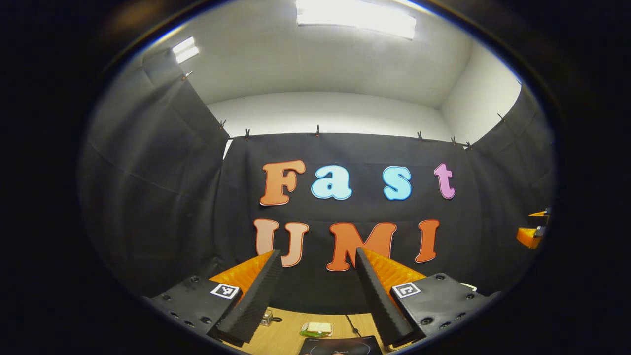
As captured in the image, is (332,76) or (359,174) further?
(332,76)

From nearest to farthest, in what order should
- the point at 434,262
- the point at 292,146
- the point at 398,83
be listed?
the point at 434,262, the point at 292,146, the point at 398,83

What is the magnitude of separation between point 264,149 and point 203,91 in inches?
99.26

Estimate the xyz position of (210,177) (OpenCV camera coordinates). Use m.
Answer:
(-0.694, -0.013, 0.886)

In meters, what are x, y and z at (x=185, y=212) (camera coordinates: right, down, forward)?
(-0.686, 0.199, 0.605)

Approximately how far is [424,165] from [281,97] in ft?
7.875

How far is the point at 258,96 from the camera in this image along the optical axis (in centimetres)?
230.0

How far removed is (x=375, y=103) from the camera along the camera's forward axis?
216.7 cm

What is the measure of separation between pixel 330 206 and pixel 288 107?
2.069m

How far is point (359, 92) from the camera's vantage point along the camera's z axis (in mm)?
2221

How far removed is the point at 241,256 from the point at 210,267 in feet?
0.743

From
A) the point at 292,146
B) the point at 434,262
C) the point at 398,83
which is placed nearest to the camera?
the point at 434,262

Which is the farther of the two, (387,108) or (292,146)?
(387,108)

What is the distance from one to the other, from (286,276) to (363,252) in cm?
76.3

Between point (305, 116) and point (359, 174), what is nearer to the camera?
point (359, 174)

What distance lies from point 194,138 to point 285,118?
163.5 centimetres

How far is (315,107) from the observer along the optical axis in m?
2.189

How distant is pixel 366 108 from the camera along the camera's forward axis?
7.049ft

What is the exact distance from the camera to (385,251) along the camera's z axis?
0.670 meters

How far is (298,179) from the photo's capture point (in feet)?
3.020

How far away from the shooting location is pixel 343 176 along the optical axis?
0.885m

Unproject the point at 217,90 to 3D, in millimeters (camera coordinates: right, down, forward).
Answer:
(-1803, -1843, 2048)

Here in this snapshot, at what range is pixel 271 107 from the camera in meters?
2.229
